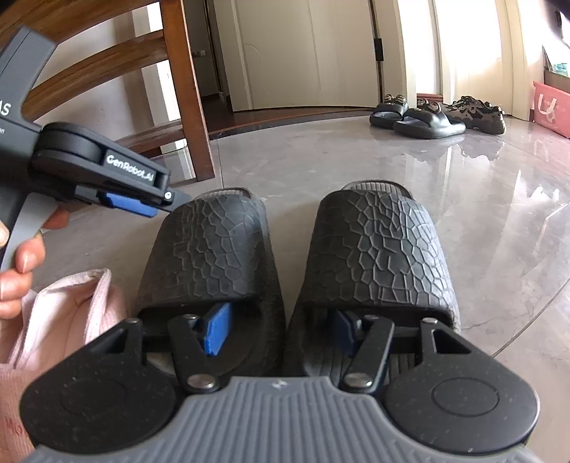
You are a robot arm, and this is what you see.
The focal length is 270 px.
Query: What's the depth to the pink slipper at column 68, row 306 in cm? Number only.
Result: 16.8
Query: What's the distance from my viewpoint to the shiny grey floor at column 356, row 157 in cm? Number only.
Result: 46.0
Query: Tell me the distance from the viewpoint to pixel column 418, row 331. Answer in cm. Number only.
Result: 7.8
Query: How far away does pixel column 206, row 34 sit from the point where this was shot in cm? Number only.
Result: 203.5
